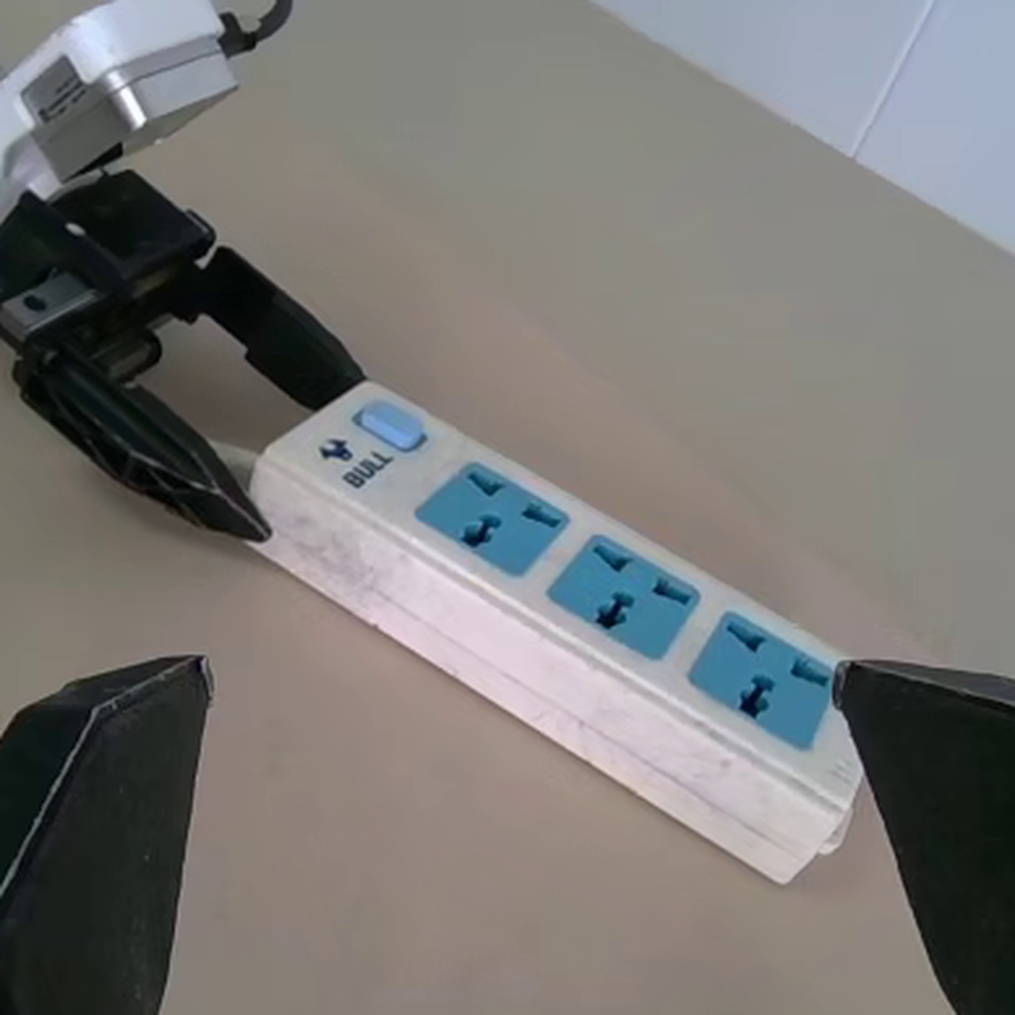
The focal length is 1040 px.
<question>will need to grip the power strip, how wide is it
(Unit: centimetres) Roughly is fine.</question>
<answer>6cm.</answer>
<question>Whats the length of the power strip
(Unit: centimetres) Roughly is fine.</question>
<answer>18cm.</answer>
